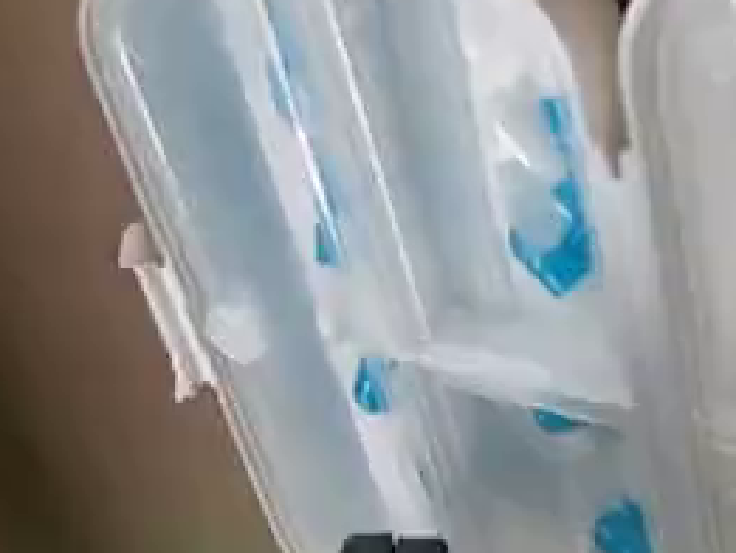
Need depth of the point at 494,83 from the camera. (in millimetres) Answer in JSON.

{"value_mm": 121}

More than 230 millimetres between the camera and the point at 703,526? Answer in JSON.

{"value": false}

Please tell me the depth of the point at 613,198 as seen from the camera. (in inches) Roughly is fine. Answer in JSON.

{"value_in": 4}

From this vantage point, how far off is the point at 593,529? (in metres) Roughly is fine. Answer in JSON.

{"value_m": 0.15}

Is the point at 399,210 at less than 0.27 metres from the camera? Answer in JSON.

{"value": true}

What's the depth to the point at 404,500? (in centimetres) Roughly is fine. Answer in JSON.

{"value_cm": 18}

